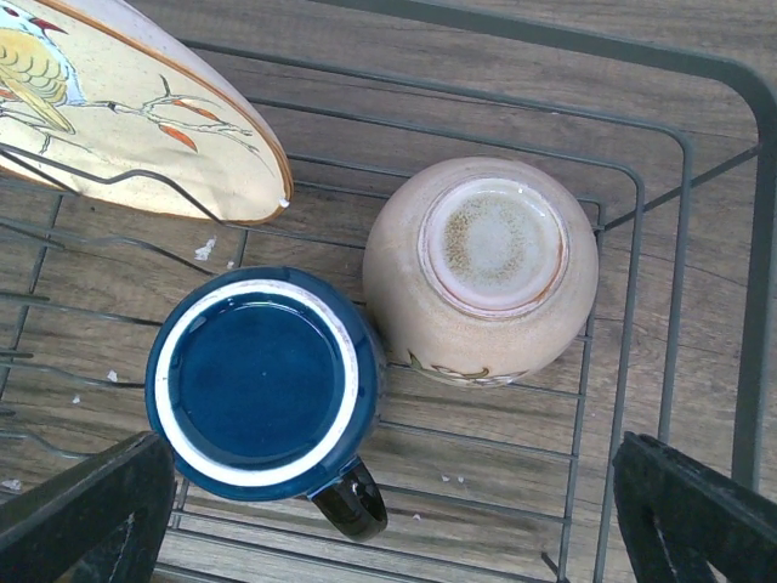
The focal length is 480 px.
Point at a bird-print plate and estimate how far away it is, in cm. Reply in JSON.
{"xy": [134, 109], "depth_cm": 18.8}
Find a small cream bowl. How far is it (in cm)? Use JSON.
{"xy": [480, 267], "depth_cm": 18.6}
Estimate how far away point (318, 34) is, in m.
0.299
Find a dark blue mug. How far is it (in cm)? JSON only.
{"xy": [255, 383], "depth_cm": 16.2}
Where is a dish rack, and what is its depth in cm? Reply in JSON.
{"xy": [760, 243], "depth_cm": 16.1}
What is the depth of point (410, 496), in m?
0.253
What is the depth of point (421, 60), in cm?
29.6
